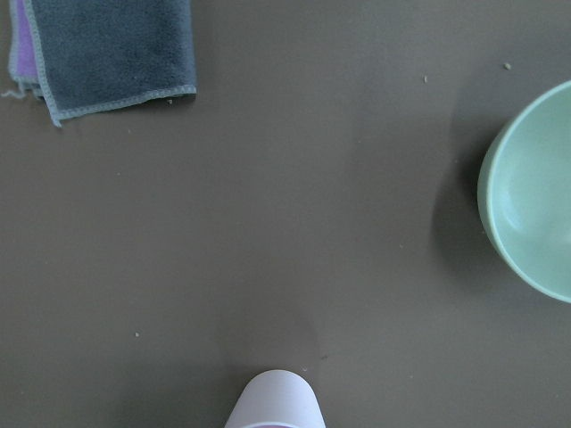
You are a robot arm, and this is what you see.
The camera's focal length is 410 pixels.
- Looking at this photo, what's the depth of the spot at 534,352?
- About 30.0 cm.
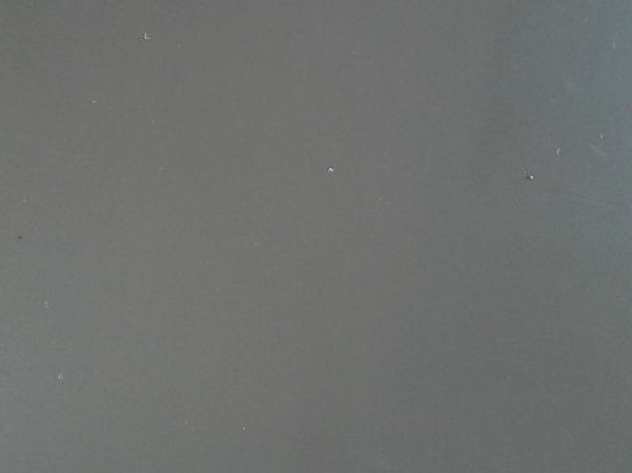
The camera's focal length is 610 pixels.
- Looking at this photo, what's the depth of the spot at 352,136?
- About 31.9 cm.
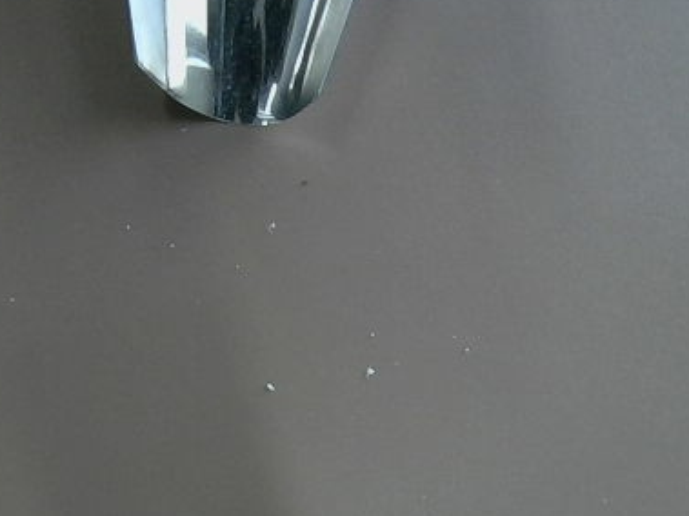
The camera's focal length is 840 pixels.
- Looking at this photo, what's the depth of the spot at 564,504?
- About 32.2 cm.
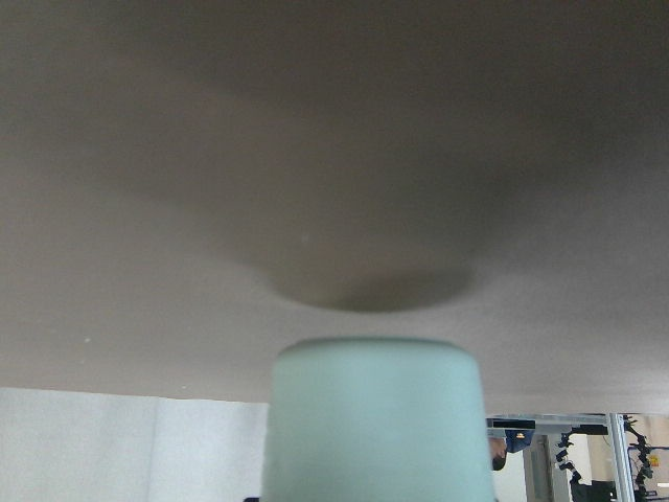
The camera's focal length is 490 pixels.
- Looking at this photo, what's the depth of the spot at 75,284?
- About 14.1 cm.
